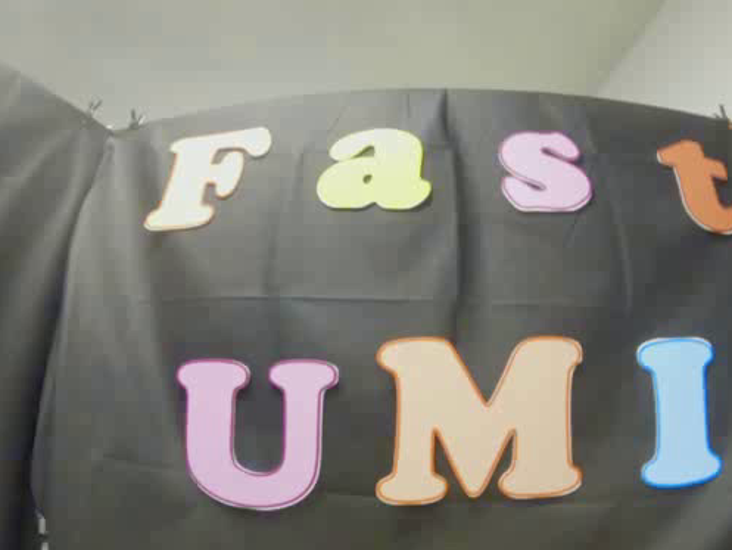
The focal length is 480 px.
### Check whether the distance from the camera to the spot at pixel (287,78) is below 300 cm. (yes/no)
Yes

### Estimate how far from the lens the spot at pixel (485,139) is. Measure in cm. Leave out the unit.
105.4

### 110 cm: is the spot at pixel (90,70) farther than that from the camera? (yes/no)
Yes

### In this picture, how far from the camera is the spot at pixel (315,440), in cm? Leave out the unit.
76.7

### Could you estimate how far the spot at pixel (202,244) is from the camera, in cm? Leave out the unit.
100.8

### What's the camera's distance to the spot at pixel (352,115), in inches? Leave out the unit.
45.3

